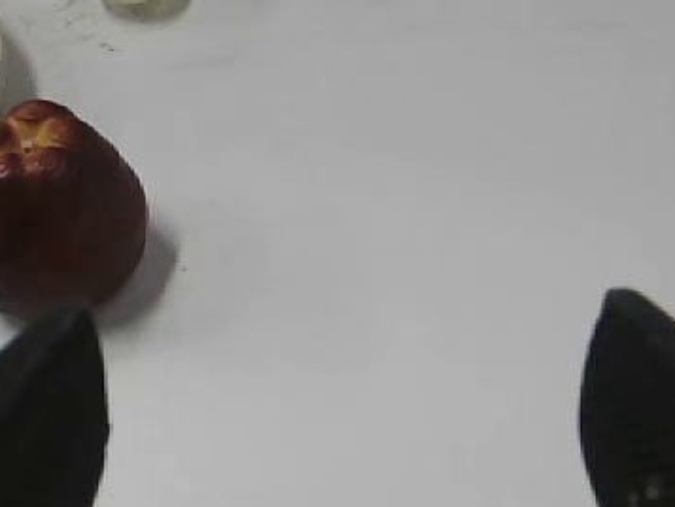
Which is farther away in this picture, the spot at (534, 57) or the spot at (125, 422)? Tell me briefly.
The spot at (534, 57).
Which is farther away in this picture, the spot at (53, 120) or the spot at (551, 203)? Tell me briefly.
The spot at (551, 203).
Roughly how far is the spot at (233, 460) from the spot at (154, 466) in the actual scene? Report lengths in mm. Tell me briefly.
Somewhere around 31 millimeters.
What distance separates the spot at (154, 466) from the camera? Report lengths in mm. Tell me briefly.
It's roughly 370 millimeters from the lens.
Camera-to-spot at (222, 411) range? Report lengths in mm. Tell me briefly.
It's about 379 millimeters away.
